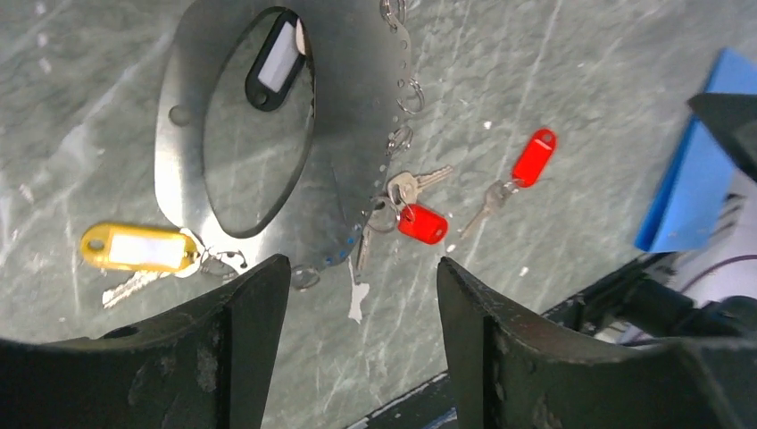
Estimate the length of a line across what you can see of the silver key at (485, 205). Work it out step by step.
Physical size ≈ 4.6 cm
Endpoints: (466, 225), (507, 184)
Apparent size = √((507 - 466)² + (225 - 184)²) = 58 px
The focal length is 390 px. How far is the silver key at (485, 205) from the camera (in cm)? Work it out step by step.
Depth = focal length · physical size / apparent size = 390 · 4.6 / 58 = 30.9 cm
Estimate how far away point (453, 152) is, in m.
0.262
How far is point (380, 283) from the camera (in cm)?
27.5
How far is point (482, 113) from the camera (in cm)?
26.2
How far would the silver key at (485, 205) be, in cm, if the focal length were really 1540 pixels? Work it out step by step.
Depth = focal length · physical size / apparent size = 1540 · 4.6 / 58 = 122.1 cm
